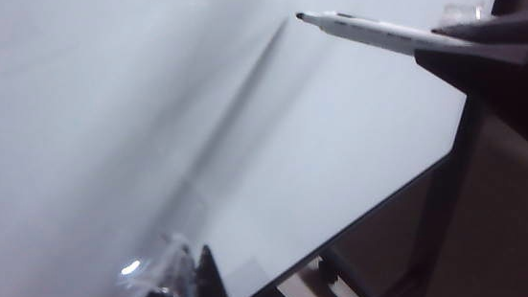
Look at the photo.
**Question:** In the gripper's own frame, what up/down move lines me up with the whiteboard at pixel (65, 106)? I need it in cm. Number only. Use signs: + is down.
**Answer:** 4.5

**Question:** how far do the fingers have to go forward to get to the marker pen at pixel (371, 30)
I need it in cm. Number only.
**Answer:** 17.4

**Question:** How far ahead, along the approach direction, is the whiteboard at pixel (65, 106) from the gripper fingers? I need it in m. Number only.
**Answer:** 0.138

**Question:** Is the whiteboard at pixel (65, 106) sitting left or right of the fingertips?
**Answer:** left

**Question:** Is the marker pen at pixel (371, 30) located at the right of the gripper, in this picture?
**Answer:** yes

